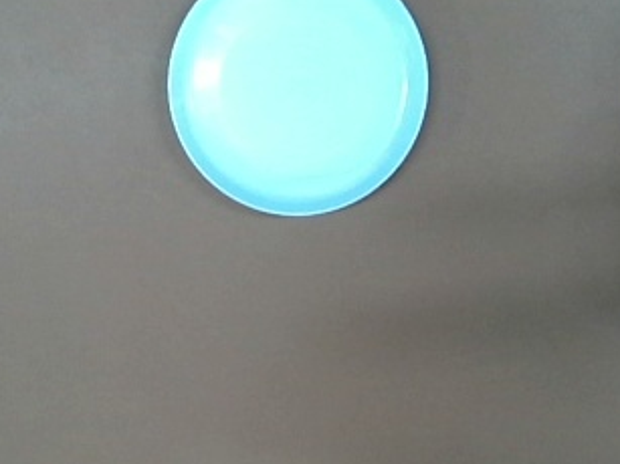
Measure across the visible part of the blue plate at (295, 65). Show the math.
Real span ≈ 18.6 cm
Opposite edges: (168, 83), (427, 83)
Span in pixels = 427 - 168 = 259 px
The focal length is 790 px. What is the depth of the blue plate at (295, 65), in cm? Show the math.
Distance from the camera = focal length · real span / span in pixels = 790 · 18.6 / 259 = 56.7 cm
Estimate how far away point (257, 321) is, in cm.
61.1
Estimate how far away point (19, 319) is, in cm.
61.9
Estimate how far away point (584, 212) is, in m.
0.585
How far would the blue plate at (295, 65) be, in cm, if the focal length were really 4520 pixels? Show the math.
Distance from the camera = focal length · real span / span in pixels = 4520 · 18.6 / 259 = 324.6 cm
